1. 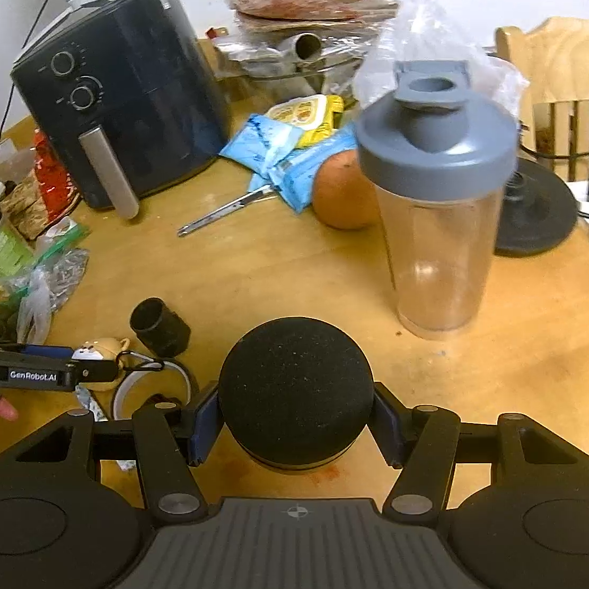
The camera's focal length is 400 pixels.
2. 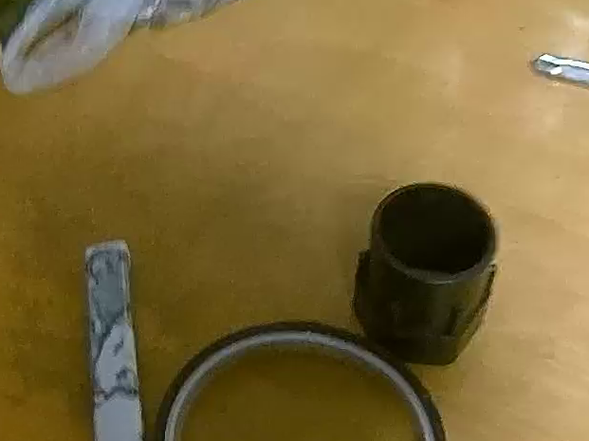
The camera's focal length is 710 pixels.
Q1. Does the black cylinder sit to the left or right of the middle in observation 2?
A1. Right.

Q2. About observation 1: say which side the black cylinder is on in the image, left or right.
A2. Left.

